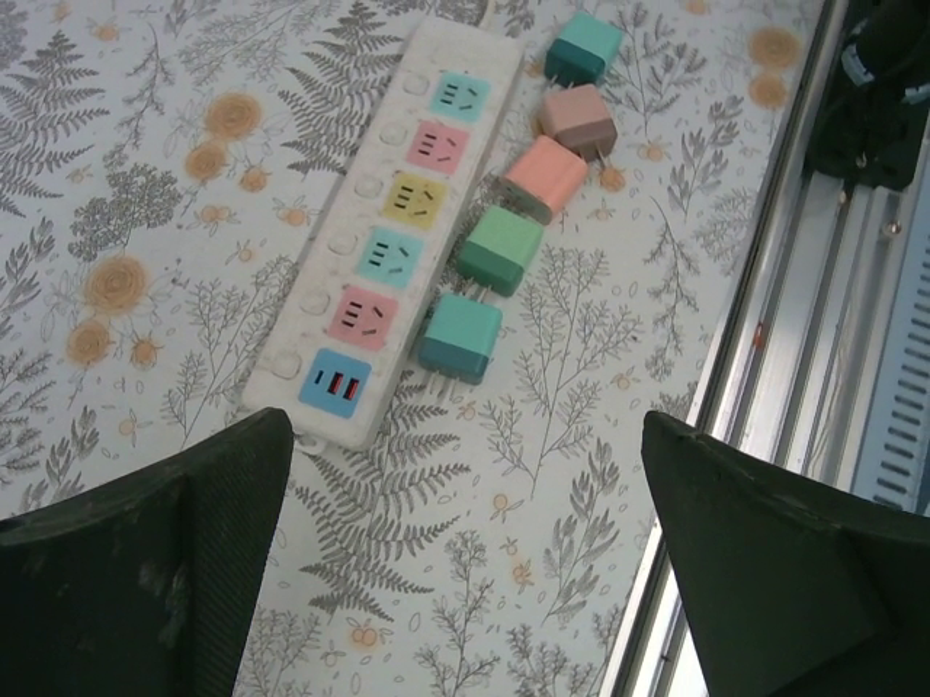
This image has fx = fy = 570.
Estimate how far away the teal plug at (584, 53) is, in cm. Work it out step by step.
Real size ≈ 4.1 cm
Opposite edges: (557, 39), (608, 67)
Size in the image = sqrt((608 - 557)^2 + (67 - 39)^2) = 58 px
Depth = focal length * real size / size in the image = 570 * 4.1 / 58 = 40.3 cm
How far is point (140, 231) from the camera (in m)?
0.391
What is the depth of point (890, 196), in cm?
39.4
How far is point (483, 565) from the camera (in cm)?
33.2
